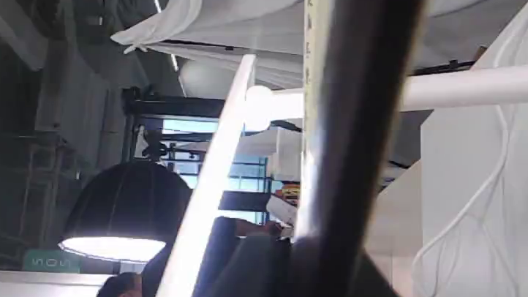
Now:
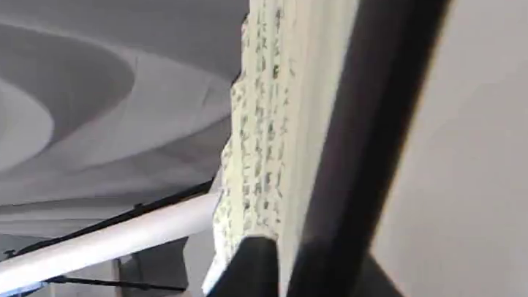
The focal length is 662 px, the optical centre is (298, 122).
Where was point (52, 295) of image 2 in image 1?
[277, 140]
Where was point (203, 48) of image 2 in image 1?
out of view
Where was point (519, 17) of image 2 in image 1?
out of view
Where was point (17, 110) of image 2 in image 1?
out of view
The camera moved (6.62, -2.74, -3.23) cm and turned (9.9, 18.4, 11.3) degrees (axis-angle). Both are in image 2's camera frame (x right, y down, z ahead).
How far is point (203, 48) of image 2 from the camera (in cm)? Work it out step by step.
Same point in image 1: out of view, so can't triangulate
Depth by eye ≈ 196.4 cm
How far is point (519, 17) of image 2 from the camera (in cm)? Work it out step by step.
Same point in image 1: out of view, so can't triangulate
Depth by eye ≈ 35.2 cm
